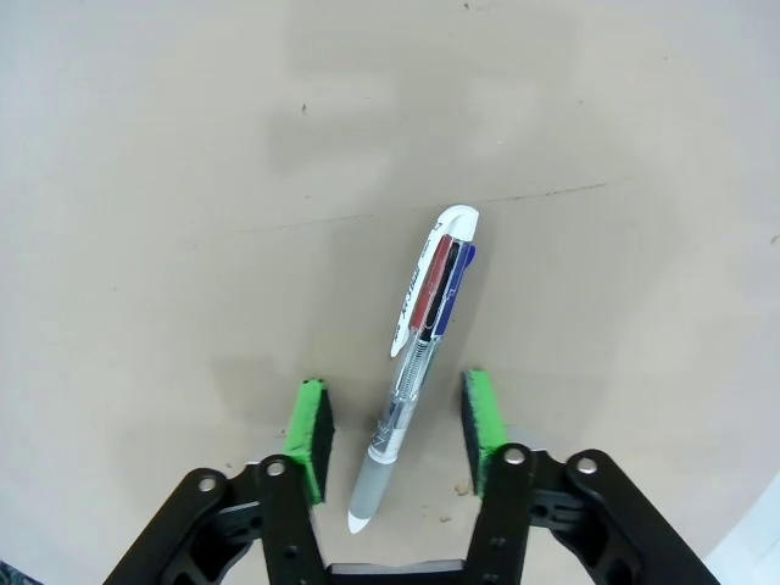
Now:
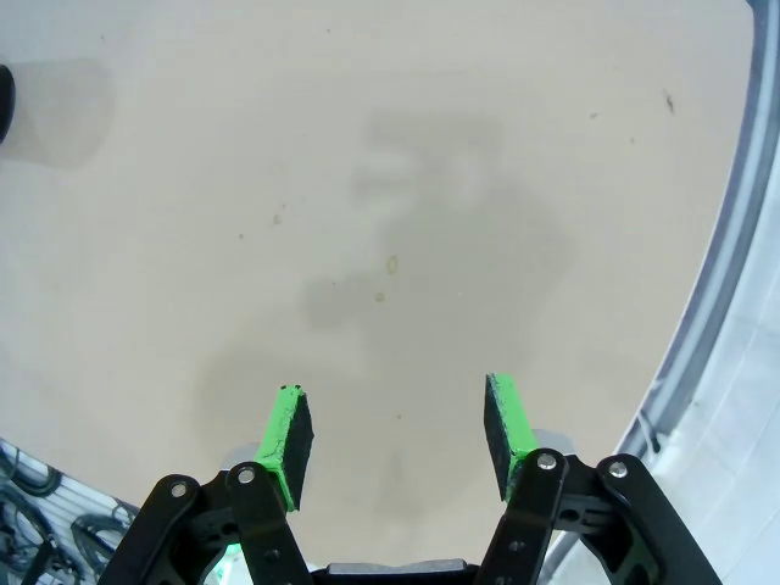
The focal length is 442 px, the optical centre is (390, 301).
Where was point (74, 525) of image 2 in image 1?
out of view
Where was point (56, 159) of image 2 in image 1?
out of view
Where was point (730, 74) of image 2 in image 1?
out of view
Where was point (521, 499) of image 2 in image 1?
on the gripper
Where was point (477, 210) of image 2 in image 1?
[588, 406]
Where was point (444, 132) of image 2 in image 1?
[551, 302]
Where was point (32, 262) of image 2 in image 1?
out of view
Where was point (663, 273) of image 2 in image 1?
out of view
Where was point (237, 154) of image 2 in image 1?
[184, 361]
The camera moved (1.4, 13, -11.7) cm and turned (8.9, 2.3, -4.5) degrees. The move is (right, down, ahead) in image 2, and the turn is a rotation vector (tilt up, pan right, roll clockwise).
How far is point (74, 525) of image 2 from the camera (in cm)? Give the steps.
Same point in image 1: out of view, so can't triangulate
Estimated depth ≈ 49.7 cm
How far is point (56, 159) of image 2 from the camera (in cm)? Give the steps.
Same point in image 1: out of view, so can't triangulate
Estimated depth ≈ 24.7 cm
